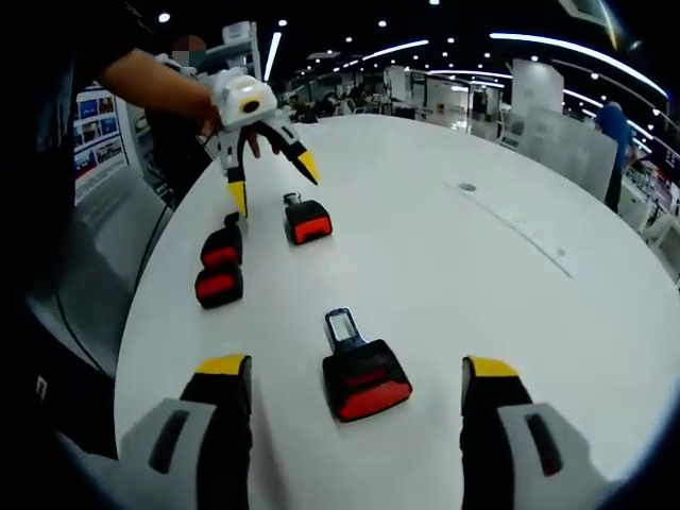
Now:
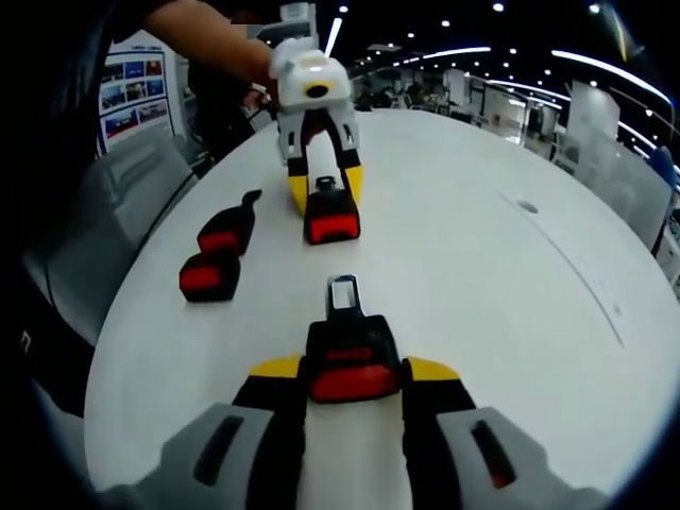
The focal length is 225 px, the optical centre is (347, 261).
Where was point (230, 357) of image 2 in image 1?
[254, 341]
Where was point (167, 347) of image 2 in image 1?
[193, 351]
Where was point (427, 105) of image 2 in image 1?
[371, 105]
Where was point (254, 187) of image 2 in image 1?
[231, 211]
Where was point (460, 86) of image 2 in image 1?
[401, 81]
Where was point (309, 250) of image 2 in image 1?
[295, 249]
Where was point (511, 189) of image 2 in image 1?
[453, 174]
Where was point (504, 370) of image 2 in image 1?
[464, 306]
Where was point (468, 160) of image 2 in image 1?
[412, 156]
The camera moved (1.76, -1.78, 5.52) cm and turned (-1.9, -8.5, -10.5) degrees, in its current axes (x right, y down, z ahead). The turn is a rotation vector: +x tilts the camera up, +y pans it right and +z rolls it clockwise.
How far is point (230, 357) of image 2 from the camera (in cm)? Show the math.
Match in image 1: (254, 341)
Lens distortion: too large to triangulate
Estimated depth ≈ 13.2 cm
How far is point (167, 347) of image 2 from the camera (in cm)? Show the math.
Match in image 1: (193, 351)
Lens distortion: too large to triangulate
Estimated depth ≈ 13.2 cm
